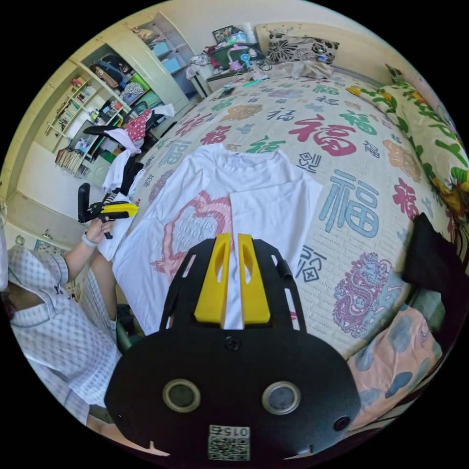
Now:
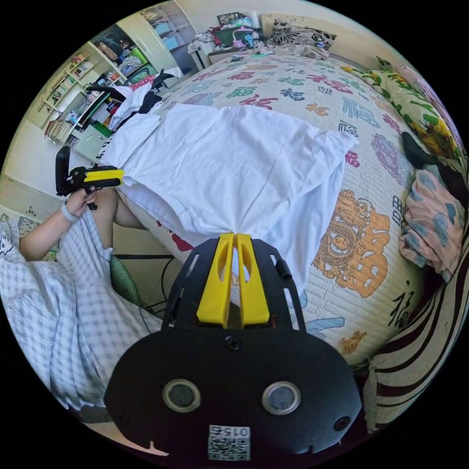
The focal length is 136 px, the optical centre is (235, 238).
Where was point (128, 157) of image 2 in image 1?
[117, 249]
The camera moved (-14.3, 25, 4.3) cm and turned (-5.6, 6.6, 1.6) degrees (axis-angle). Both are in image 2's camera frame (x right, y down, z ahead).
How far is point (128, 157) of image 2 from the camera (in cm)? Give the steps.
Match in image 1: (117, 249)
Lens distortion: too large to triangulate
Estimated depth ≈ 28.0 cm
